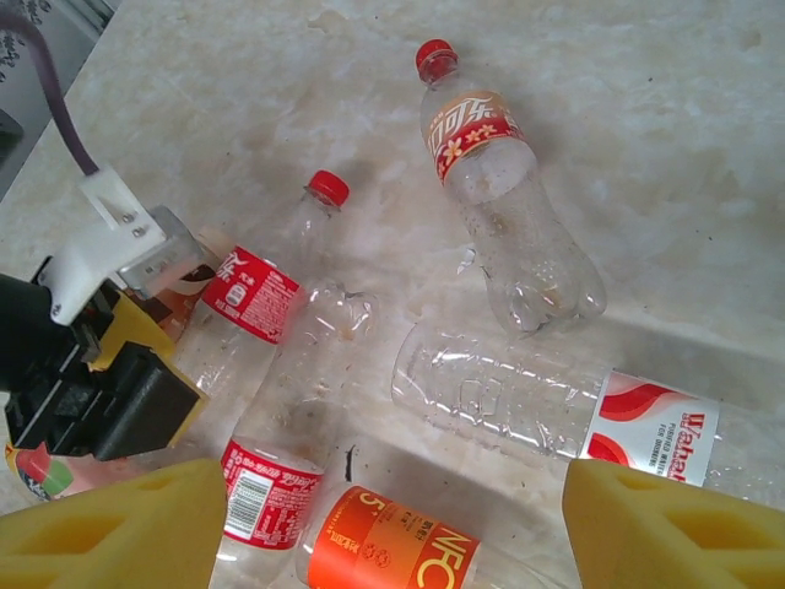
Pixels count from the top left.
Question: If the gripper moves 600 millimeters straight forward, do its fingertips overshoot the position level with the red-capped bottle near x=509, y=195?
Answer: yep

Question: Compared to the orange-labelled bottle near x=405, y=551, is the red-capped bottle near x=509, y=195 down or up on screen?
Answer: up

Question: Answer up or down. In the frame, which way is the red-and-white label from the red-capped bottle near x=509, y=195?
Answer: down

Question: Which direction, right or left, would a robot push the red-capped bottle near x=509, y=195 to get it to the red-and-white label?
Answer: right

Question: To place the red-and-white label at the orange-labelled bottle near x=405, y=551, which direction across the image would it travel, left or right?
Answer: left

